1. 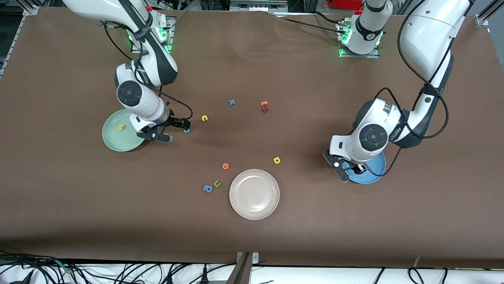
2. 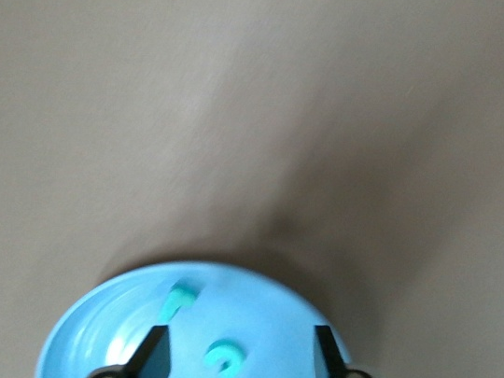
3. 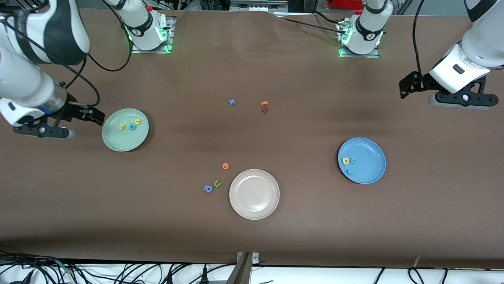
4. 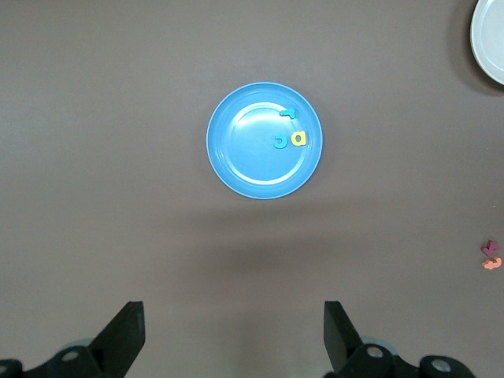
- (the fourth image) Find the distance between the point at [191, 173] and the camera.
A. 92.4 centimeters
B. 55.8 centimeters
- B. 55.8 centimeters
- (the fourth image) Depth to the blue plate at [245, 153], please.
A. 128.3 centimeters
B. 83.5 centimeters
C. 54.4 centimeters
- C. 54.4 centimeters
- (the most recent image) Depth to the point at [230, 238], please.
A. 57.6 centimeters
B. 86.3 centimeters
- A. 57.6 centimeters
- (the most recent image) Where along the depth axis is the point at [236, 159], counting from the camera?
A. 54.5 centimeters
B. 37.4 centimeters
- A. 54.5 centimeters
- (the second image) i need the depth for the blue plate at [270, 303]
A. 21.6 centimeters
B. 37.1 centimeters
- A. 21.6 centimeters
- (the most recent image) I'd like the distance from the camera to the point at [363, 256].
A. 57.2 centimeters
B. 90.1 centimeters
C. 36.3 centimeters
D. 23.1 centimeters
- A. 57.2 centimeters
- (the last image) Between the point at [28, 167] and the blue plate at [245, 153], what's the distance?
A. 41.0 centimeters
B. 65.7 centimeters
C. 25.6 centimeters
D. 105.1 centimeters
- A. 41.0 centimeters
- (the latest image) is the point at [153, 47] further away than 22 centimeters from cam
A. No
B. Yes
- B. Yes
